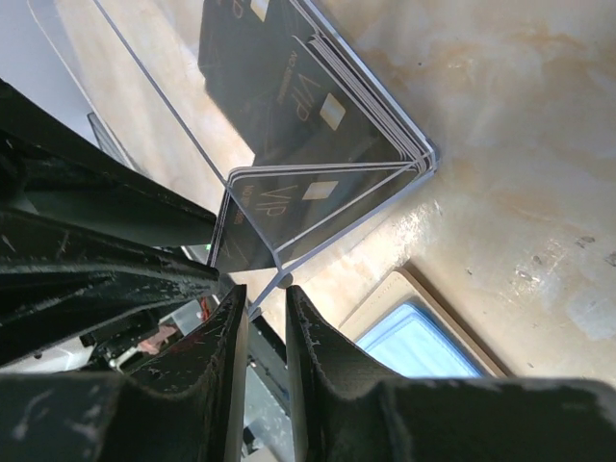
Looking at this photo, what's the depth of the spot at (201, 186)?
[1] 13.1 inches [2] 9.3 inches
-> [1]
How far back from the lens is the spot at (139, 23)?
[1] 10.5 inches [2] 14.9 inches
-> [1]
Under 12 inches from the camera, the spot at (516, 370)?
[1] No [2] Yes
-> [2]
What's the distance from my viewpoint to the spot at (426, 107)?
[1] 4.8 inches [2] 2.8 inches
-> [1]
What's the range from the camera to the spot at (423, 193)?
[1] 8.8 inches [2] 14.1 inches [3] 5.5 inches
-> [3]
